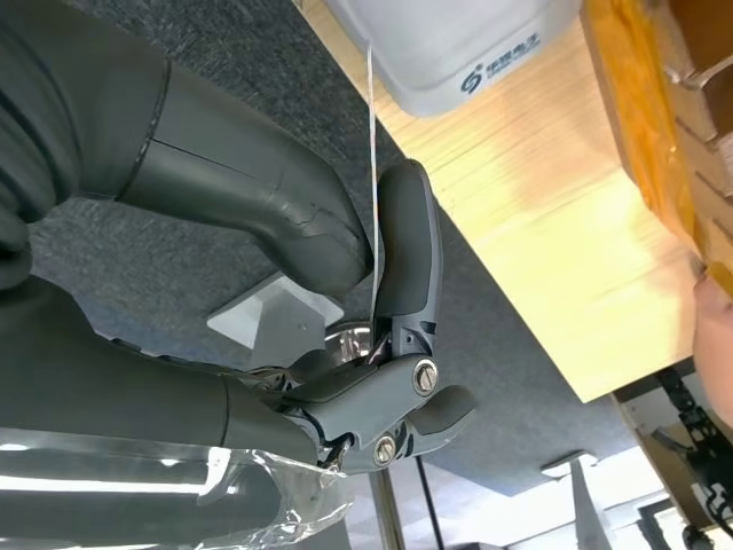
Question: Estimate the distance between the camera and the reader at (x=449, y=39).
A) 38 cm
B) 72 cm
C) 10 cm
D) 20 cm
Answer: D

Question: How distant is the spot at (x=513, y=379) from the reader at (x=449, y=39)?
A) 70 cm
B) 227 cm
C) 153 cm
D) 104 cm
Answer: B

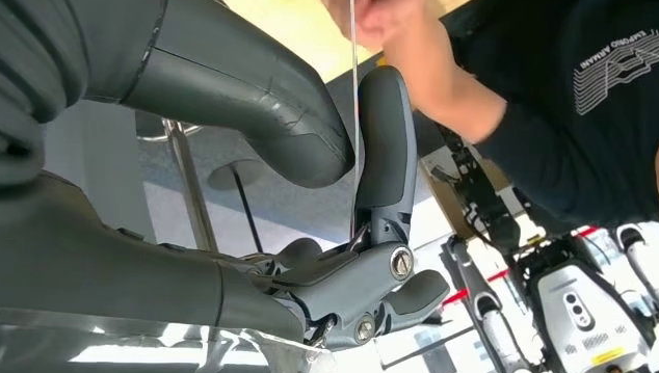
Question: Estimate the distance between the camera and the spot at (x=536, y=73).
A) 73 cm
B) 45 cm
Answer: A

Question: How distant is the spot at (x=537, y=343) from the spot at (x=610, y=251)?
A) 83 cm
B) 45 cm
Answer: B

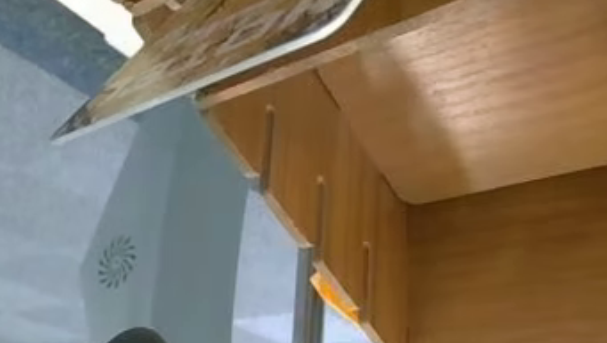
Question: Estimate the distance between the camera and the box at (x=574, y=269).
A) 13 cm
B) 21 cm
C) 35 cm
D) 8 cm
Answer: B

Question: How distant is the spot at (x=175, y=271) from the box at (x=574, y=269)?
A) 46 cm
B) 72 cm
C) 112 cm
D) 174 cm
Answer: C

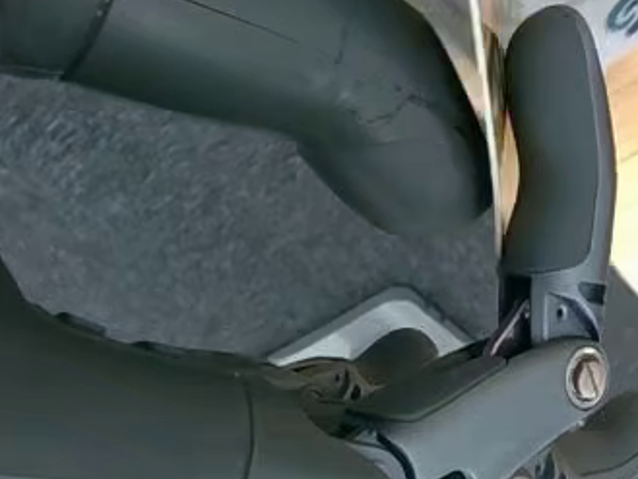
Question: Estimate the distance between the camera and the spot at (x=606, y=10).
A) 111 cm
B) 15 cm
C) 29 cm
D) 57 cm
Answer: B

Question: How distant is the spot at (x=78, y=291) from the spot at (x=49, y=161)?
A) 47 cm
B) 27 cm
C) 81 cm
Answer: B

